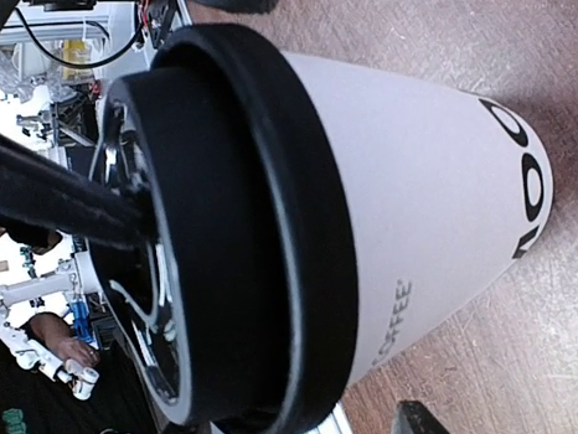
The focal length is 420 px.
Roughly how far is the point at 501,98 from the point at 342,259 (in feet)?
0.367

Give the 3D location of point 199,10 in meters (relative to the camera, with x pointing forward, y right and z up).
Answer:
(0.330, -0.079, 0.178)

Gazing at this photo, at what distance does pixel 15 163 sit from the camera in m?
0.055

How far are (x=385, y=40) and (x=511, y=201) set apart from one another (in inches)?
4.25

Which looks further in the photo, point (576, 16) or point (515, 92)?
point (515, 92)

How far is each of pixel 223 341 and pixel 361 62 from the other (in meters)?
0.162

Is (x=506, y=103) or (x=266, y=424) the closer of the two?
(x=266, y=424)

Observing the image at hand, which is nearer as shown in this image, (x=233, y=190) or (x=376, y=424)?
(x=233, y=190)

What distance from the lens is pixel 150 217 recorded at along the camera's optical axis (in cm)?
6.7

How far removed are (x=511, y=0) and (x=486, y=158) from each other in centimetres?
7.5

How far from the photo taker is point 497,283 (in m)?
0.143

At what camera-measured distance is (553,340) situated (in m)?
0.125

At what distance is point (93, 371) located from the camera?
2.911 ft

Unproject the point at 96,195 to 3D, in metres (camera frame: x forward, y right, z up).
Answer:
(0.062, -0.031, 0.003)

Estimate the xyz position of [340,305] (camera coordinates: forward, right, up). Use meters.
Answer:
(0.053, 0.007, -0.011)

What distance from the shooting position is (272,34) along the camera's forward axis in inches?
9.50

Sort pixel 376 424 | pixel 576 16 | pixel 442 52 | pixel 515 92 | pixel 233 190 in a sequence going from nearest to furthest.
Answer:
1. pixel 233 190
2. pixel 576 16
3. pixel 515 92
4. pixel 442 52
5. pixel 376 424

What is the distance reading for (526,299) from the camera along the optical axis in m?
0.134

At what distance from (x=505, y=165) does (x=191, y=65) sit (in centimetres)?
7.3

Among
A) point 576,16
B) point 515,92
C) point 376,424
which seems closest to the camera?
point 576,16

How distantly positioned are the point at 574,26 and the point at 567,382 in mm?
121

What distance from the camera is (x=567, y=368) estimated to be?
12.1 cm

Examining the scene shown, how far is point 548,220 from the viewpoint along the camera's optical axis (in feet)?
0.401
